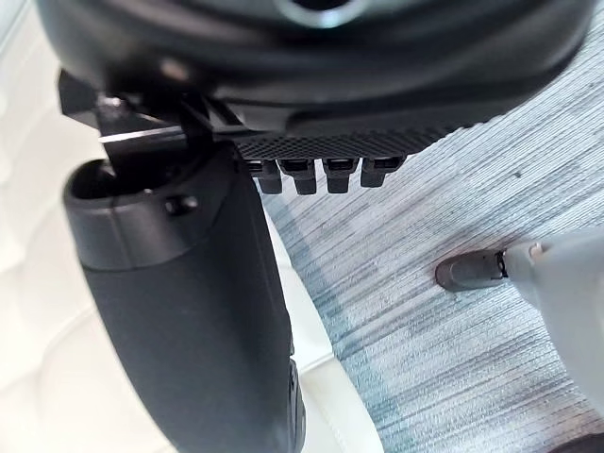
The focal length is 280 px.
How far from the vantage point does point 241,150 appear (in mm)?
72

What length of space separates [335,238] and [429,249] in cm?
20.1

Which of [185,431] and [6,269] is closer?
[185,431]

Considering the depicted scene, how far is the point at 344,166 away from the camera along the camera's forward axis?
0.11 metres

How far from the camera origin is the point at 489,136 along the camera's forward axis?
560 mm

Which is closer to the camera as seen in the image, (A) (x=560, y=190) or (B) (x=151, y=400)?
(B) (x=151, y=400)

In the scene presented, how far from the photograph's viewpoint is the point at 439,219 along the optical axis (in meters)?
0.58

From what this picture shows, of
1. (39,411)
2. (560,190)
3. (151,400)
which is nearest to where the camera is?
(151,400)

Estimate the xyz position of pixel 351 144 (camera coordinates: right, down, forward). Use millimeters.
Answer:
(12, -24, 78)

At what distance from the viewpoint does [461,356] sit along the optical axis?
0.55m

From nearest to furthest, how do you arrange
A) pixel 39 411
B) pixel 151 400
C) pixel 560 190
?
pixel 151 400
pixel 39 411
pixel 560 190

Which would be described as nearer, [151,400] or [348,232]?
[151,400]

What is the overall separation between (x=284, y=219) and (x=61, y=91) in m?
0.66

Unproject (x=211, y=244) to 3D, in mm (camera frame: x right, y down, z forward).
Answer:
(-18, 3, 54)

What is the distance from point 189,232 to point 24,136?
615mm

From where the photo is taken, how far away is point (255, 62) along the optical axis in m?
0.04

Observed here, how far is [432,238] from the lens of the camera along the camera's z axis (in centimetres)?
58.3

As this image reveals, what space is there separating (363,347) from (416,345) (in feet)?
0.35

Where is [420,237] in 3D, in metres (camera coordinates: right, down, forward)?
(0.234, 0.012, 0.591)

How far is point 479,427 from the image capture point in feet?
1.75

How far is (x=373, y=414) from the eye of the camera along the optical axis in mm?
603

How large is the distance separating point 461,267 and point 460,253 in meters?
0.05

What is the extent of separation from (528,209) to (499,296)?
17.0cm
